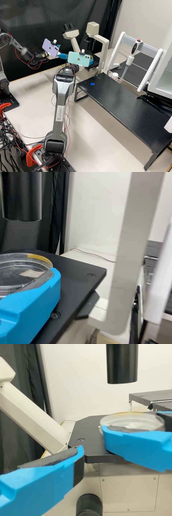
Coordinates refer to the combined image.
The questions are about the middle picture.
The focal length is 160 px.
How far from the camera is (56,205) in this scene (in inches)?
40.09

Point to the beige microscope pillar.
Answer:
(120, 243)

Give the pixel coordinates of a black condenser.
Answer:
(21, 197)

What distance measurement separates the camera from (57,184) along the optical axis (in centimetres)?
98.2

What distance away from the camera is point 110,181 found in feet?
2.964

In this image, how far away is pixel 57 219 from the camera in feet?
3.408

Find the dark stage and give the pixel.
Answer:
(77, 270)
